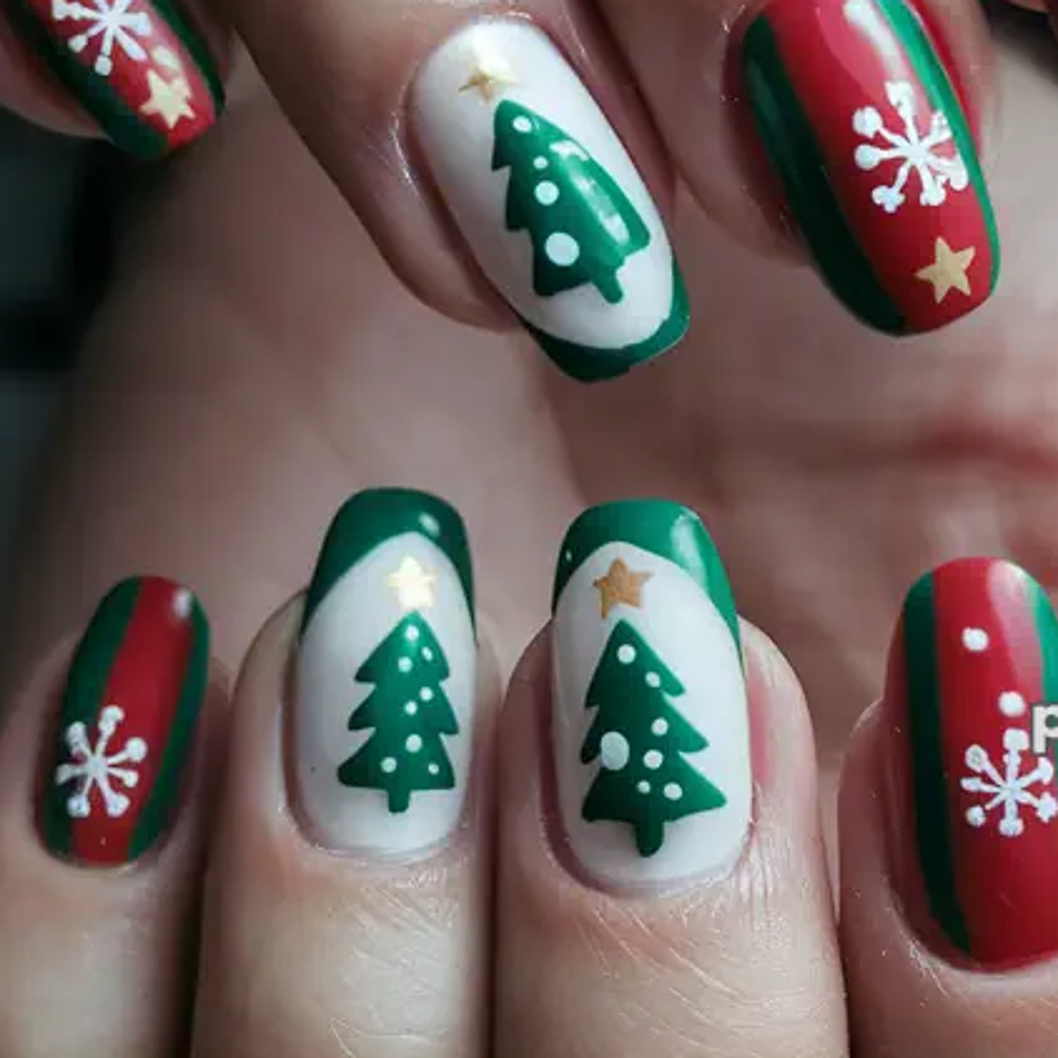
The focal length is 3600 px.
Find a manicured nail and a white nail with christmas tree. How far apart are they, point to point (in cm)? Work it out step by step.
Manicured nail: at (991, 763), depth ≈ 15.0 cm
White nail with christmas tree: at (650, 703), depth ≈ 14.9 cm
Offset in the image plane ≈ 1.4 cm
Depth offset = 15.0 - 14.9 = 0.1 cm
Distance = sqrt(offset in the image plane^2 + depth offset^2) = sqrt(1.4^2 + 0.1^2) = 1.4 cm
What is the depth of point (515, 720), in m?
0.15
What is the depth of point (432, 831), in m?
0.15
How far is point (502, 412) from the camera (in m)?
0.20
